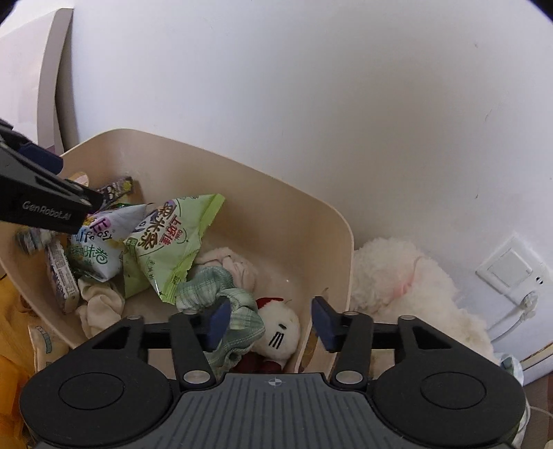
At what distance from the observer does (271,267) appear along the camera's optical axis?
277 mm

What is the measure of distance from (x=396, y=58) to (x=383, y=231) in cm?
20.7

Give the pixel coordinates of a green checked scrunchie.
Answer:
(221, 290)

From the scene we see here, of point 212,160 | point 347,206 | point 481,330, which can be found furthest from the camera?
point 347,206

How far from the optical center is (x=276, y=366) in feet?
0.617

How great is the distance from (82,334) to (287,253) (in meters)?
0.224

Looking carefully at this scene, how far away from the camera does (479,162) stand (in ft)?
0.658

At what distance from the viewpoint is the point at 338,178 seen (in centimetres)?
29.6

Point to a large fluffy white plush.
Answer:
(408, 277)

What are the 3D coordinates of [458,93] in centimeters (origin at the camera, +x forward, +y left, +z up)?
(17.4, -17.6, 14.1)

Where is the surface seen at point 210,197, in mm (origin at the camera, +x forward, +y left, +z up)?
(232, 63, 38)

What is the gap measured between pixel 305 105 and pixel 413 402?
0.286m

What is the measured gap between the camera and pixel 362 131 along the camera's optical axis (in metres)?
0.251

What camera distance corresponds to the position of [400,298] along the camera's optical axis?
221 millimetres

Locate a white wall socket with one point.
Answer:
(507, 269)

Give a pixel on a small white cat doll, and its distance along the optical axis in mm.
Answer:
(279, 331), 194 mm

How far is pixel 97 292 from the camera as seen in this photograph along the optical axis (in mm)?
190

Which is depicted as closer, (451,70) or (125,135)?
(451,70)

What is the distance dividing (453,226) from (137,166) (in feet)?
1.241

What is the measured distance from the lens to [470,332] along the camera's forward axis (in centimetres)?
15.3

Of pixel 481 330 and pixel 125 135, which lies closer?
pixel 481 330
